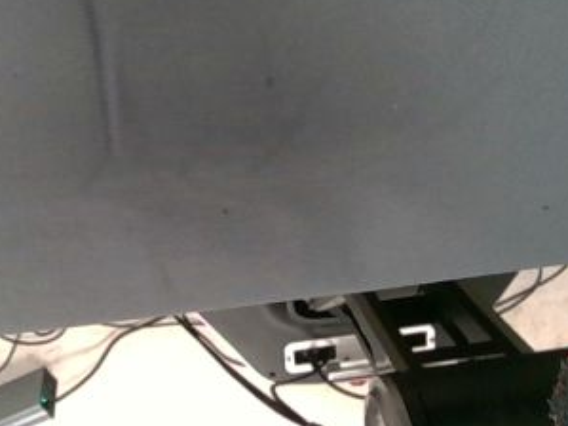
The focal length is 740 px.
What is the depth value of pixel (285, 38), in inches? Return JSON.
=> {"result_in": 8.2}
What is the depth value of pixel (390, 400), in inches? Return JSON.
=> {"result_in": 22.2}
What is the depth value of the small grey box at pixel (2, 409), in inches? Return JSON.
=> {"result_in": 53.9}
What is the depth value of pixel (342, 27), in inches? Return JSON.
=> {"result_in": 8.2}
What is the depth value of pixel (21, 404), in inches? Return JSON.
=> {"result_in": 53.5}
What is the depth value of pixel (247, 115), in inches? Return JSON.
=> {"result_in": 8.6}
